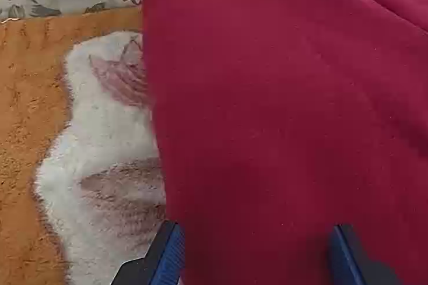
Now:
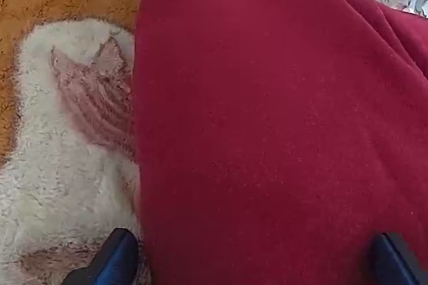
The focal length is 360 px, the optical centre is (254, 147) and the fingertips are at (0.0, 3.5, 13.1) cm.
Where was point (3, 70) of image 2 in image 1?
[55, 75]
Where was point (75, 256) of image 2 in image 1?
[120, 174]
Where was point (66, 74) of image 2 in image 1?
[103, 69]
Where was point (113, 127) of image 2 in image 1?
[141, 93]
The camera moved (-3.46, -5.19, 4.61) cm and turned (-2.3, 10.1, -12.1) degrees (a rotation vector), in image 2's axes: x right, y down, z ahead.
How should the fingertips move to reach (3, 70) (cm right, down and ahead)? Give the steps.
Same point in image 1: (55, 75)
Lens distortion: too large to triangulate
Estimated depth: about 14.5 cm
Right of the camera: about -12.6 cm
Down from the camera: about -3.9 cm
Offset = (right, down, depth) - fingertips = (-12.6, -3.9, 14.5) - (0.0, 3.5, 13.1) = (-12.6, -7.4, 1.4) cm
Between the fingers? no
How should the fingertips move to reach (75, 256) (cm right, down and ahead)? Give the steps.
Same point in image 1: (120, 174)
Lens distortion: too large to triangulate
Estimated depth: about 11.8 cm
Right of the camera: about -6.7 cm
Down from the camera: about 4.0 cm
Offset = (right, down, depth) - fingertips = (-6.7, 4.0, 11.8) - (0.0, 3.5, 13.1) = (-6.7, 0.5, -1.3) cm
Between the fingers? no
